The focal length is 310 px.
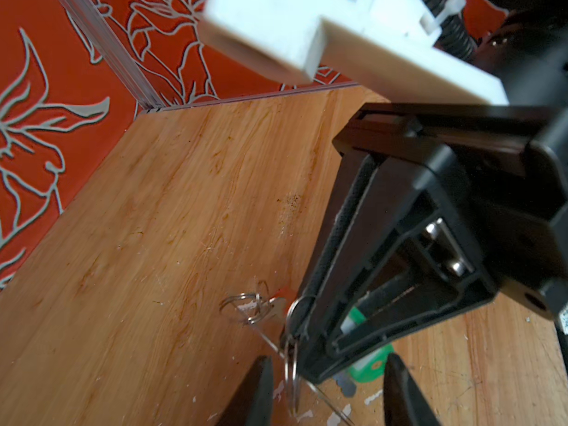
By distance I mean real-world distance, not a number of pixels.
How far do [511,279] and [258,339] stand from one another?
27.7cm

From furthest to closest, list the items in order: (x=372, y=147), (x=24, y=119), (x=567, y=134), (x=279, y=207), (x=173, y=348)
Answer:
(x=24, y=119) > (x=279, y=207) > (x=173, y=348) > (x=372, y=147) > (x=567, y=134)

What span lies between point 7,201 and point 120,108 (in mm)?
282

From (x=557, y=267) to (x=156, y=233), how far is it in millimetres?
483

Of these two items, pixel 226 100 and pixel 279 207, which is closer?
pixel 279 207

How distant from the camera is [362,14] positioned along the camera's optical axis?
0.07 meters

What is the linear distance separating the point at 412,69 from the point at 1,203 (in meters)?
0.68

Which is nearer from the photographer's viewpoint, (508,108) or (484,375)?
(508,108)

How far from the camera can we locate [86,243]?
53.1cm

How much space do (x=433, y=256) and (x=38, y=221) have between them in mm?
688

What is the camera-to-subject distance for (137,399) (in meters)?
0.35

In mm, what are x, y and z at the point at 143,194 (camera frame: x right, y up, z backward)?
(-231, 32, -558)

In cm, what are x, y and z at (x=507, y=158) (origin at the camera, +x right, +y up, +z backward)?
(6.3, 1.4, -7.9)

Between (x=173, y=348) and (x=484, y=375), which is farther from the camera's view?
(x=173, y=348)

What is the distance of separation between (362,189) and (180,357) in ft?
1.04

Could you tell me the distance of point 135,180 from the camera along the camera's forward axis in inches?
23.19

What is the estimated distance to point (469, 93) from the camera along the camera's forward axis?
85mm

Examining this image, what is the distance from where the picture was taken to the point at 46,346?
17.13 inches

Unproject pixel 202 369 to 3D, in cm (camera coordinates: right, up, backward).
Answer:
(-8.0, -14.8, -34.1)

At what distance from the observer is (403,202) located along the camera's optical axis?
0.299 feet

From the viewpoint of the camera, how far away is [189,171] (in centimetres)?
54.7

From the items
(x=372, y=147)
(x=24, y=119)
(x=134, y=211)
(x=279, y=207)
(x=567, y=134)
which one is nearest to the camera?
(x=567, y=134)

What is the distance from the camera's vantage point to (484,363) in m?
0.25
